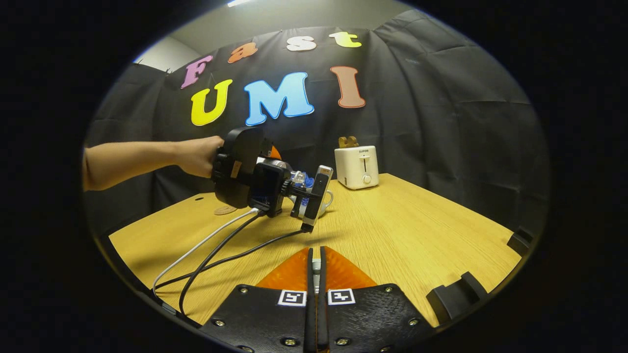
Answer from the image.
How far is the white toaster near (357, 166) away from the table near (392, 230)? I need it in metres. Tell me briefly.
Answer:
About 0.310m apart.
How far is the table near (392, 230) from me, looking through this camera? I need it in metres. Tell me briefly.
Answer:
Roughly 0.247m from the viewpoint.
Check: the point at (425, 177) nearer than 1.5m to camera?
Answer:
Yes.
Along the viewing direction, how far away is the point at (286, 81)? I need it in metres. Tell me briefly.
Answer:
Depth: 0.657m.
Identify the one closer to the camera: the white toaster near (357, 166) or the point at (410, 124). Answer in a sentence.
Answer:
The white toaster near (357, 166) sits closer.
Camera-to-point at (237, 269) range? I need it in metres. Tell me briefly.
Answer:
Estimated at 0.185m.
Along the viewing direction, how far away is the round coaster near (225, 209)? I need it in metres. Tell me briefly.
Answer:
Close to 0.488m.
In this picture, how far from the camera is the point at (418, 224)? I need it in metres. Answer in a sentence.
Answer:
The camera is 0.241m from the point at (418, 224).
